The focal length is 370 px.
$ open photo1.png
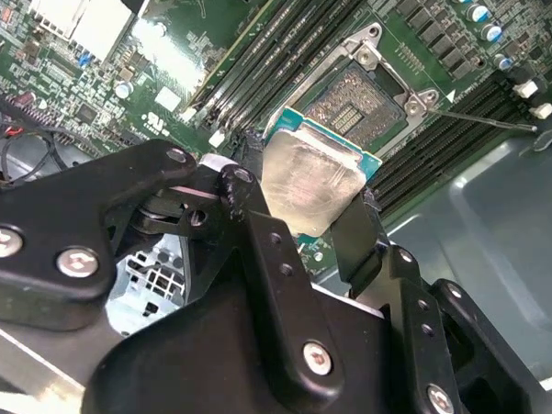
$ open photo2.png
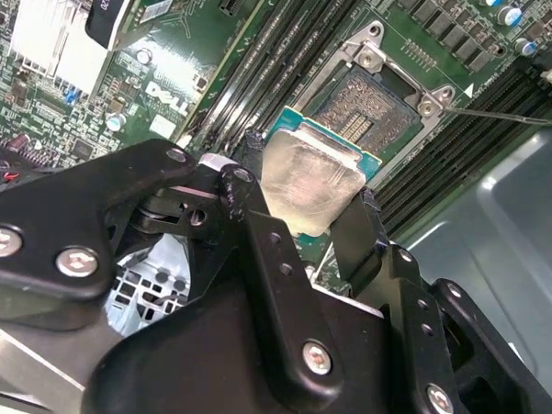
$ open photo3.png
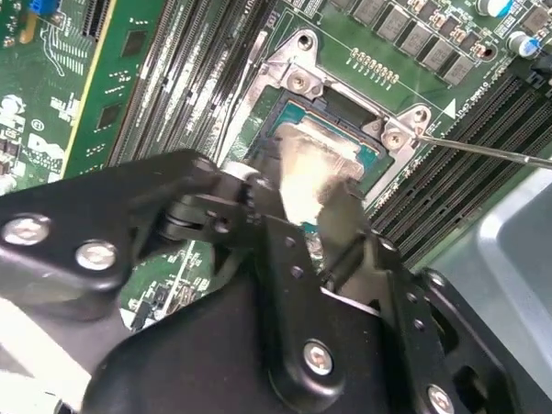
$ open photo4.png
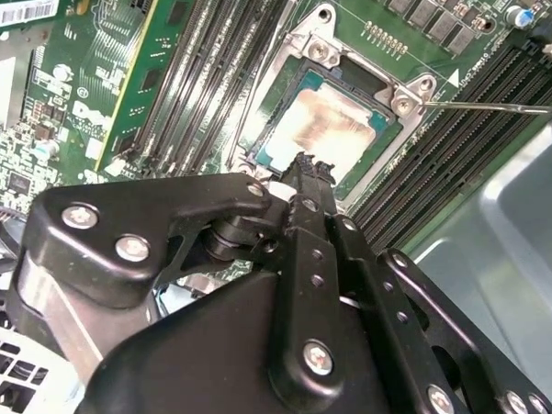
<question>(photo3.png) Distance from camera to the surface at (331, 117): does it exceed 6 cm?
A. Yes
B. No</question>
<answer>A</answer>
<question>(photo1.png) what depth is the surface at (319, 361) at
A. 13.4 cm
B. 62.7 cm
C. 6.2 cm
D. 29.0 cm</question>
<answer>C</answer>
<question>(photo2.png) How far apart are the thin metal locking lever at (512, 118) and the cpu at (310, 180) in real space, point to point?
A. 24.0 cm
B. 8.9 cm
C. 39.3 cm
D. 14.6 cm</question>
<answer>D</answer>
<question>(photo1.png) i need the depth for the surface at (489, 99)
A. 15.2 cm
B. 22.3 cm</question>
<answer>B</answer>
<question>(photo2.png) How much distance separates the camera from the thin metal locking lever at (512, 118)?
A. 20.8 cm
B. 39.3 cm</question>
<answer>A</answer>
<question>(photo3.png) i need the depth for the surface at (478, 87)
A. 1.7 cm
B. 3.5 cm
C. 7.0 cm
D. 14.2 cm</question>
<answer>D</answer>
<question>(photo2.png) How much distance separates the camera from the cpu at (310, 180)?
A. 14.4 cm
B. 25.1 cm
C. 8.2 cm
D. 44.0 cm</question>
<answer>A</answer>
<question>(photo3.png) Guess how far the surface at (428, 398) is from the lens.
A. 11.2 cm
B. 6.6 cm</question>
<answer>B</answer>
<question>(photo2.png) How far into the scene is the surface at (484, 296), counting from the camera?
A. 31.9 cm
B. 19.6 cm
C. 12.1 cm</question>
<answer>B</answer>
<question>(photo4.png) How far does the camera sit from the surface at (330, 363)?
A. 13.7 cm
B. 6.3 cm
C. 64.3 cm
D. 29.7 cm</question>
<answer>B</answer>
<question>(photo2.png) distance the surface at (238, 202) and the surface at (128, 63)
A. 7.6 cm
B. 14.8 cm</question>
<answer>B</answer>
